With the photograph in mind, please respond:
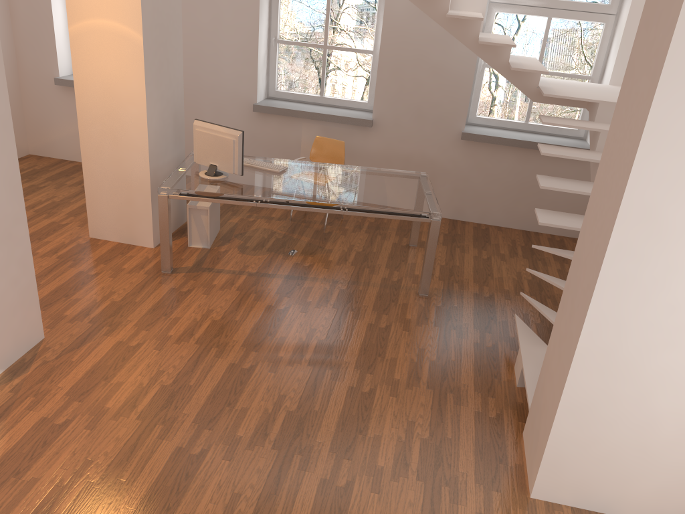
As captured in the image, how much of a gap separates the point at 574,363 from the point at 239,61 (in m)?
5.04

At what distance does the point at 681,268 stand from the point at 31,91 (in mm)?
7176

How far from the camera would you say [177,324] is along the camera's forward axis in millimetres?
4264

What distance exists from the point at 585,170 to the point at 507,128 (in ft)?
3.11

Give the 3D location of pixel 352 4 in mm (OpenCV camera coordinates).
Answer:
(139, -3384, 7950)

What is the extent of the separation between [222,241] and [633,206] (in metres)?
3.95

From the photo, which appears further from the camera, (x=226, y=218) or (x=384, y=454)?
(x=226, y=218)

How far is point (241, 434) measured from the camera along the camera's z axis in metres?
3.33

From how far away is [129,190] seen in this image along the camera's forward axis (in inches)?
203

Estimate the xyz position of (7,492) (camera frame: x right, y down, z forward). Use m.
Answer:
(-1.60, 1.13, 2.83)

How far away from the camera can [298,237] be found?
5844 millimetres

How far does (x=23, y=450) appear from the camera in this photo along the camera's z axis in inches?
121

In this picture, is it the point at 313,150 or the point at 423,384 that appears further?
the point at 313,150

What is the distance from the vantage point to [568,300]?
2.98 meters

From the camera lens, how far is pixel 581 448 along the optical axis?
2912 mm

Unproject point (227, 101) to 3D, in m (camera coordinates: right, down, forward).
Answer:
(-1.29, -1.74, 6.65)

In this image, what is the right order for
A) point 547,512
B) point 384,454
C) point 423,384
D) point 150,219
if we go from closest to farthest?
point 547,512, point 384,454, point 423,384, point 150,219

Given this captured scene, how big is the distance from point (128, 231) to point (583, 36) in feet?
19.9

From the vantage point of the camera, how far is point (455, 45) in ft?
19.5

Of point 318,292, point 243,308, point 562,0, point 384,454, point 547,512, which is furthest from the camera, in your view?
point 562,0

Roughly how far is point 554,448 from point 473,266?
281 cm

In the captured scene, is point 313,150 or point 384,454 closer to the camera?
point 384,454

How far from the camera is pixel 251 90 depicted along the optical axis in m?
6.55
